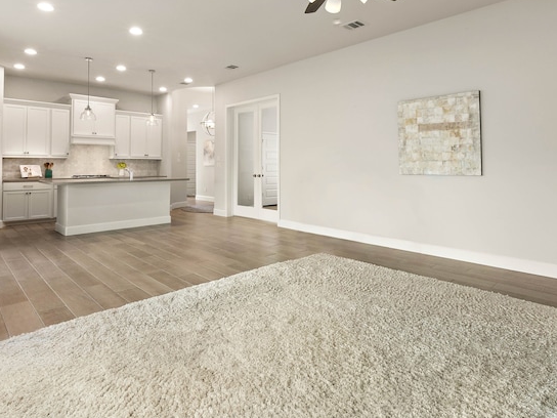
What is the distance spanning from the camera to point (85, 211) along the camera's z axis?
5.80m

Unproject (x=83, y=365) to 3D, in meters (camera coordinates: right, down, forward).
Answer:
(-1.04, 0.83, 1.90)

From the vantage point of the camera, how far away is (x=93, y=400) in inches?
63.2

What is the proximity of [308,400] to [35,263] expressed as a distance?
12.1ft

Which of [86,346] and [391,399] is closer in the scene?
[391,399]

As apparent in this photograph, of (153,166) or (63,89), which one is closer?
(63,89)

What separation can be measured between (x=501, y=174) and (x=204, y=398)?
393cm

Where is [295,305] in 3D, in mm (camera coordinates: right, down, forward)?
(130, 745, 2771)

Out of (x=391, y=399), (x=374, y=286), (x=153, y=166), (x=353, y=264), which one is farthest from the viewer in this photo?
(x=153, y=166)

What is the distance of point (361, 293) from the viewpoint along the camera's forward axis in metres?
3.06

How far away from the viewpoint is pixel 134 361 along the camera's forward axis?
1951 millimetres

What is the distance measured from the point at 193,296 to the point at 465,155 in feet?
11.4

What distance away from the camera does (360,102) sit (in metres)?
5.33

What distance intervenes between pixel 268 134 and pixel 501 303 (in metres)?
5.26

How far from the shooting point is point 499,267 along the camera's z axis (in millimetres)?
4083

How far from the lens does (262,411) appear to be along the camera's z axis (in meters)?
1.54

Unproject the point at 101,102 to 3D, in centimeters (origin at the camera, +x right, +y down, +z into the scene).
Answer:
(-400, -240, 804)

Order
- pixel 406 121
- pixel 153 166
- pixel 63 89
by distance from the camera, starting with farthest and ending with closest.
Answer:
pixel 153 166 → pixel 63 89 → pixel 406 121

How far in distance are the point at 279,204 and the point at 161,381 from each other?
16.8ft

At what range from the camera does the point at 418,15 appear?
432cm

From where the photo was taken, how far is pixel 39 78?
7.43m

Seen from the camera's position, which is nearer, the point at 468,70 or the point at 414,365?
the point at 414,365

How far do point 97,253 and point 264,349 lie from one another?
127 inches
